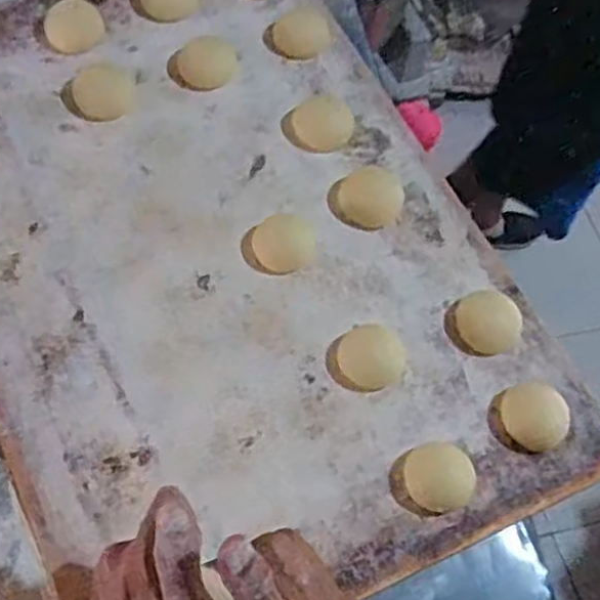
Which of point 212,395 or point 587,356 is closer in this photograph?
point 212,395

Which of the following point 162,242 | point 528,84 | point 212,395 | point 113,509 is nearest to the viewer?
point 113,509

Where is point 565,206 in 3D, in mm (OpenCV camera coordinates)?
(475, -165, 1427)

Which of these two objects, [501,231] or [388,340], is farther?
[501,231]

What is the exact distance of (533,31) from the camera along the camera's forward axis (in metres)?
1.344

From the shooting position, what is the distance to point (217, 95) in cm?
67.2

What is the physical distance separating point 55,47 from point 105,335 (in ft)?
0.948

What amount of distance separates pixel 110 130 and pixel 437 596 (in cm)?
45.1

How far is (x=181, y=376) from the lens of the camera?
1.770 ft

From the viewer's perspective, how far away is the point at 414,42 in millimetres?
1804

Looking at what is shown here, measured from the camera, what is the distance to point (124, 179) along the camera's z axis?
611mm

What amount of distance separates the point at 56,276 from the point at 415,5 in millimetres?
1432

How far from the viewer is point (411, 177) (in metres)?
0.668

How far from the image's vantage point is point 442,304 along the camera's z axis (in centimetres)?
60.6

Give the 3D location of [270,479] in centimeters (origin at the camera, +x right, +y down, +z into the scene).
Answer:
(-2.1, 12.8, 51.6)

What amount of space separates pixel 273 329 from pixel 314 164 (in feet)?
0.560

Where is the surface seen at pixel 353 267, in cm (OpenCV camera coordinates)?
(4.2, -2.5, 61.2)

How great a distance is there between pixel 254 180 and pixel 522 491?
12.90 inches

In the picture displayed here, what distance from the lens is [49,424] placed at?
1.658 feet

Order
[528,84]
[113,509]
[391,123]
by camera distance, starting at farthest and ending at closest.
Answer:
[528,84] > [391,123] > [113,509]

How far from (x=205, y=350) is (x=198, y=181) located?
160 millimetres

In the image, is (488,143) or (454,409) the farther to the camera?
(488,143)

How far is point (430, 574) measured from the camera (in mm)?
510
